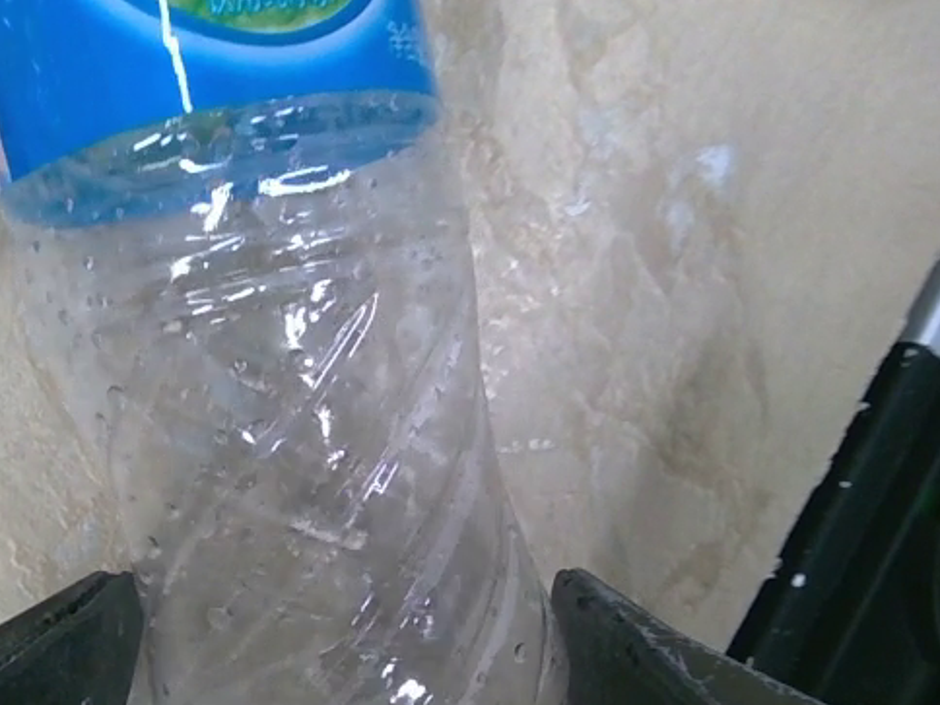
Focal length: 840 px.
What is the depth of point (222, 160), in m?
0.10
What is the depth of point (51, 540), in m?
0.15
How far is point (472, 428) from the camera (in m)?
0.16
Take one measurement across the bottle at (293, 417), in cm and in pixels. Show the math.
Actual size ~ 6.8 cm
Endpoints: (110, 459), (481, 375)
Size in pixels = sqrt((481 - 110)**2 + (459 - 375)**2) = 380 px
